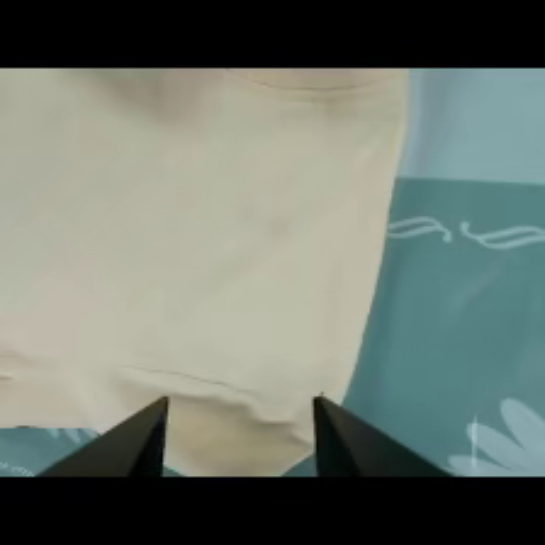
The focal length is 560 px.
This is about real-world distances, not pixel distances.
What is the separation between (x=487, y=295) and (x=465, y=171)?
5.3 centimetres

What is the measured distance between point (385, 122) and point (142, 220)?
0.13m

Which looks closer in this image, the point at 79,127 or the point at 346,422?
the point at 346,422

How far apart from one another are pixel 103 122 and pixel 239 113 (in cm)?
7.0

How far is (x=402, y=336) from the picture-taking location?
251 millimetres

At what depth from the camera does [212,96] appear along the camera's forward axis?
227 millimetres

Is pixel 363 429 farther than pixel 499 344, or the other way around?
pixel 499 344

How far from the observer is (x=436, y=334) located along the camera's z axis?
0.24m

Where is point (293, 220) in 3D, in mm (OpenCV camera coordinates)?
(25, -36, 242)

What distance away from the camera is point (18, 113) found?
27.3 centimetres

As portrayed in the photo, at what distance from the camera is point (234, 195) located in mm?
247

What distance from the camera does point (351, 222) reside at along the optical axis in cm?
23.1

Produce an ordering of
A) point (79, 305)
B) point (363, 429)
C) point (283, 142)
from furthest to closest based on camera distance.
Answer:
point (79, 305), point (283, 142), point (363, 429)

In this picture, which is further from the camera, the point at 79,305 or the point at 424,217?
the point at 79,305

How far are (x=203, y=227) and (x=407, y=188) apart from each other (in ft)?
0.31

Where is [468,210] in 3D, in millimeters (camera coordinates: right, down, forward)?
(87, -35, 210)

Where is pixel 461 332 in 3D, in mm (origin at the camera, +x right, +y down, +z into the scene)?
(95, 12, 237)

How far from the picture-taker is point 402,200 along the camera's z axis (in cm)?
21.8

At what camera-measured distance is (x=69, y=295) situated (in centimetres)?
32.7

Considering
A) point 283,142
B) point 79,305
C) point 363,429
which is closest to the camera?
point 363,429

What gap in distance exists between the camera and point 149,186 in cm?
26.5

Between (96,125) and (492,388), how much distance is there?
0.21 meters

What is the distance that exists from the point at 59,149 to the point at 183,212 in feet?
0.23
